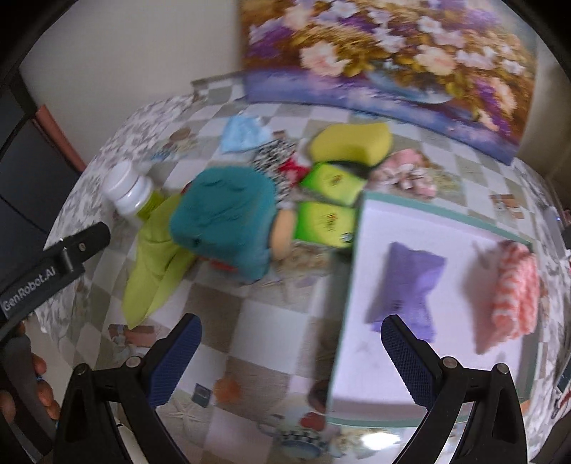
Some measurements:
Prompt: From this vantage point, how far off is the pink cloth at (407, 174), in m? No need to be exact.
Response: 0.23

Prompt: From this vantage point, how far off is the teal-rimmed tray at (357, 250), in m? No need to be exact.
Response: 0.20

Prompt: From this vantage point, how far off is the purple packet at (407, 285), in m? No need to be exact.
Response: 0.18

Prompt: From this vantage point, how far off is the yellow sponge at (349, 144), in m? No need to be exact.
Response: 0.22

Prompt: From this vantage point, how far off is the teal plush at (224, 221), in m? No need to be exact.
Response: 0.16

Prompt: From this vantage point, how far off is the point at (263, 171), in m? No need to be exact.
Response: 0.23

